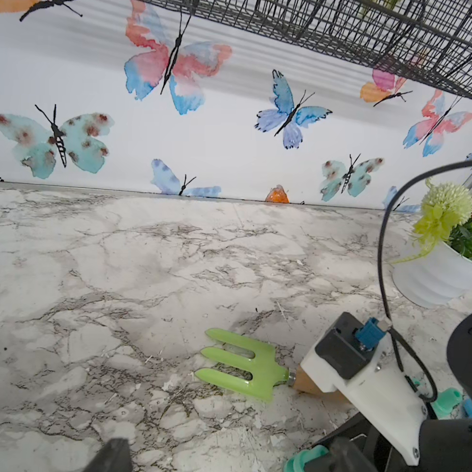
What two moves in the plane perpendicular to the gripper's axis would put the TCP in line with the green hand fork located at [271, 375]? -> right by 5.3 centimeters and down by 18.5 centimeters
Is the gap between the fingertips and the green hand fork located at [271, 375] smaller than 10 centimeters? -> no
